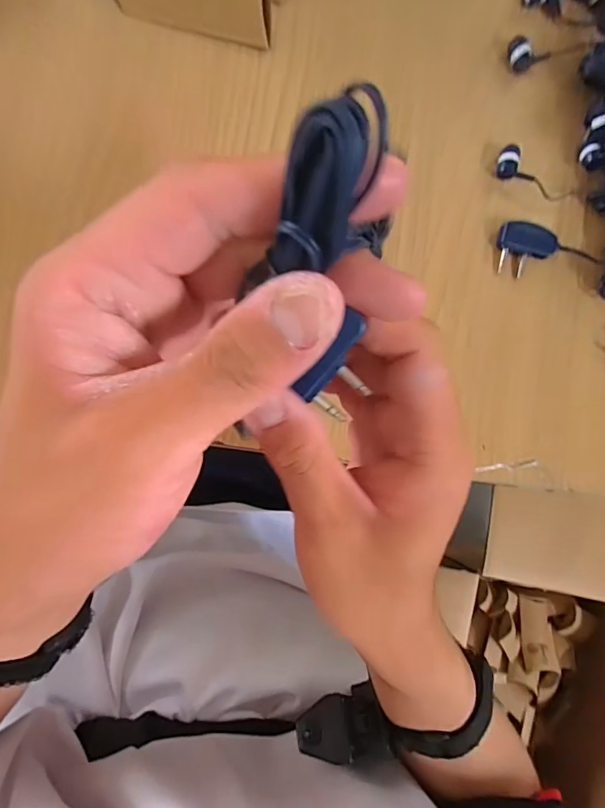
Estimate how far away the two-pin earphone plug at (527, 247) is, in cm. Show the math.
Edges: (495, 246), (560, 246)
Real span ≈ 4.0 cm
Apparent span = 560 − 495 = 65 px
Focal length ≈ 450 px
Depth = focal length × real span / apparent span = 450 × 4.0 / 65 = 27.7 cm
